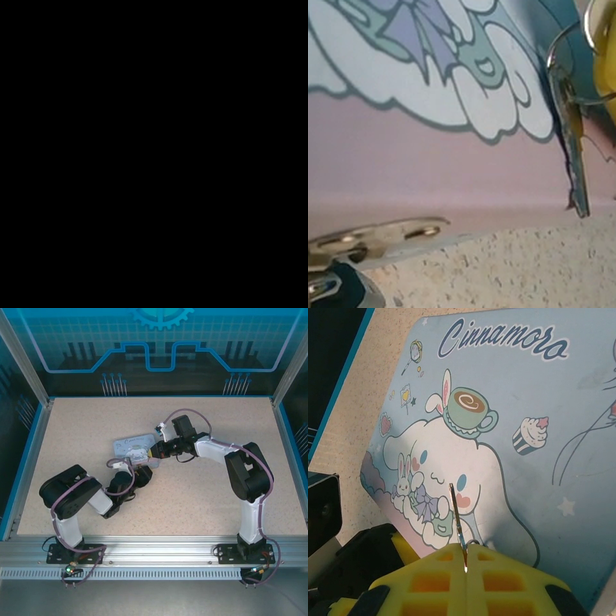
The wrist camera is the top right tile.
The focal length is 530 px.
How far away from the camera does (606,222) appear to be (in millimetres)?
353

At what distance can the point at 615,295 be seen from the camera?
319mm

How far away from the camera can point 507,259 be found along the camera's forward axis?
0.23m

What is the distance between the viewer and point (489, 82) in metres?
0.07

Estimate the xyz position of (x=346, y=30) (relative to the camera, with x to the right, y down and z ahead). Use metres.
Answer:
(-0.011, -0.012, 0.052)

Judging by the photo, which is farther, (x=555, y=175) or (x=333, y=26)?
(x=555, y=175)

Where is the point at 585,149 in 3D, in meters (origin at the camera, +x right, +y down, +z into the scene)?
(0.021, -0.001, 0.098)

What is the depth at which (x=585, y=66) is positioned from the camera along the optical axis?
4.23 inches

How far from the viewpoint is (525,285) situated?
0.762ft

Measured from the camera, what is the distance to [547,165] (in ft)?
0.27

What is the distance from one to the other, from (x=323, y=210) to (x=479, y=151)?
27mm

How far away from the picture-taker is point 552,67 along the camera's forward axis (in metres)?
0.10

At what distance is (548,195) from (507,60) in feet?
0.07

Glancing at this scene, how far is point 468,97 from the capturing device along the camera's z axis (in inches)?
2.66

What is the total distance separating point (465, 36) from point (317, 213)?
0.127ft

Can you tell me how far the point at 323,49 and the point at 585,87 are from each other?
0.07 metres

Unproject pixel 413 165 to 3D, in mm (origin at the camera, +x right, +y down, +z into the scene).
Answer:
(-5, 1, 54)

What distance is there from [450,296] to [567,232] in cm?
12.4

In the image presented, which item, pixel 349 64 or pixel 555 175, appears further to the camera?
pixel 555 175
